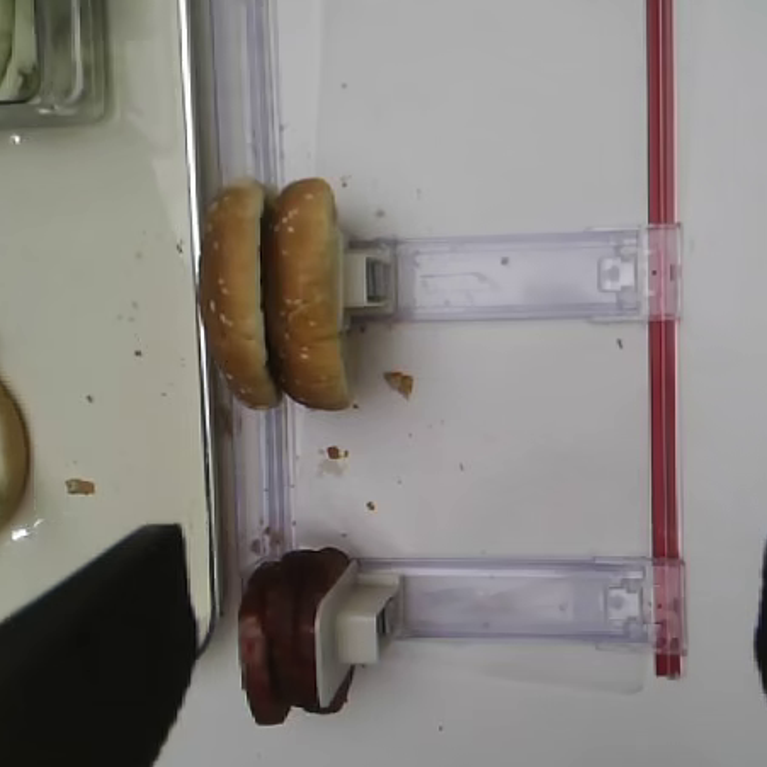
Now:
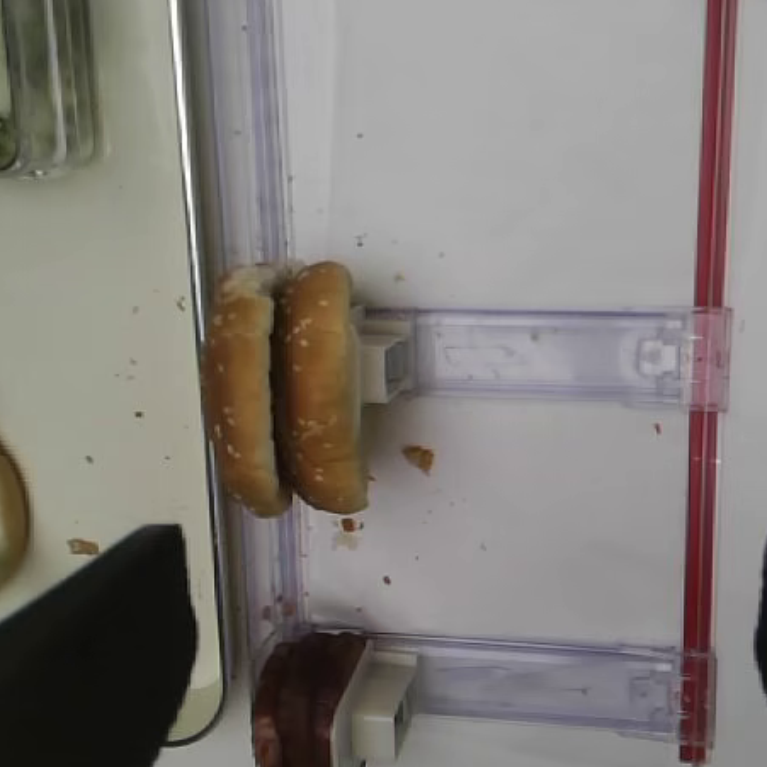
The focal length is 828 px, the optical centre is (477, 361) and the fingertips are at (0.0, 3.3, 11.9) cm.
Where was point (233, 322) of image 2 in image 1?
[228, 204]
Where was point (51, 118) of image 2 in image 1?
[71, 72]
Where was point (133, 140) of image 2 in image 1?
[141, 100]
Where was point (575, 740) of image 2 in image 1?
[554, 658]
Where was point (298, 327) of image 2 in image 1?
[286, 217]
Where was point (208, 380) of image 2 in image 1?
[204, 259]
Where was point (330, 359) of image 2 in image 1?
[314, 243]
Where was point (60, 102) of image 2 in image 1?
[79, 58]
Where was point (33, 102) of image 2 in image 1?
[54, 60]
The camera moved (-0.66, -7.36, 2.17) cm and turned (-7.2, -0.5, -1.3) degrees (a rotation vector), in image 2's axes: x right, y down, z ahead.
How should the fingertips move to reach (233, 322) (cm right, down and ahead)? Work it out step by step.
Match in image 1: (228, 204)
Lens distortion: small
Corrected for the turn = (228, 204) rotated by (7.2, 0.5, 1.3) degrees = (233, 88)
Shift in y = 88 - 322 = -234 px
Pixels from centre = 88 - 361 = -273 px
Depth = (focal length * move down - pixels from centre * move ahead) / shift = (828 * (-7.36) - (-273) * 2.17) / (-234) = (-6094.08 - (-592.41)) / (-234) = -5501.67 / (-234) = 23.5 cm
Right of the camera = (x - centre x) * depth / focal length = (233 - 477) * 23.5 / 828 = -6.9 cm
Down from the camera = (y - centre y) * depth / focal length = (322 - 361) * 23.5 / 828 = -1.1 cm
From the fingertips = (right, down, depth) - fingertips = (-6.9, -1.1, 23.5) - (0.0, 3.3, 11.9) = (-6.9, -4.4, 11.6) cm
If I closed now, would that point be between the fingertips? no
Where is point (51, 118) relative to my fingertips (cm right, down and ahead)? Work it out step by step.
Match in image 1: (71, 72)
Lens distortion: small
Corrected for the turn = (71, 72) rotated by (7.2, 0.5, 1.3) degrees = (66, -59)
Shift in y = -59 - 118 = -177 px
Pixels from centre = -59 - 361 = -420 px
Depth = (focal length * move down - pixels from centre * move ahead) / shift = (828 * (-7.36) - (-420) * 2.17) / (-177) = (-6094.08 - (-911.4)) / (-177) = -5182.68 / (-177) = 29.3 cm
Right of the camera ≈ -14.9 cm
Down from the camera ≈ -8.5 cm
From the fingertips = (right, down, depth) - fingertips = (-14.9, -8.5, 29.3) - (0.0, 3.3, 11.9) = (-14.9, -11.8, 17.4) cm
If I closed now, would that point be between the fingertips? no
